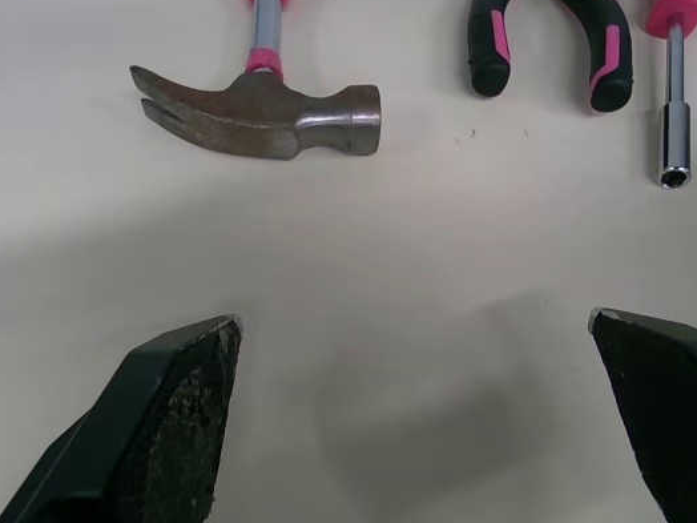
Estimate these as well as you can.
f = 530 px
From the viewpoint of this photo, the spot at (x=370, y=237) is 14 centimeters away.
The distance between the lens and the spot at (x=157, y=423) is 7 centimeters.
The spot at (x=359, y=385) is at a depth of 12 centimeters.
From where the picture was taken, the spot at (x=248, y=37) is about 17 centimeters away.
The spot at (x=498, y=465) lies at roughly 11 centimeters from the camera.
Measured from the camera, the spot at (x=624, y=180) is 15 centimeters away.
Along the camera's viewing axis, the spot at (x=548, y=132) is 16 centimeters out.
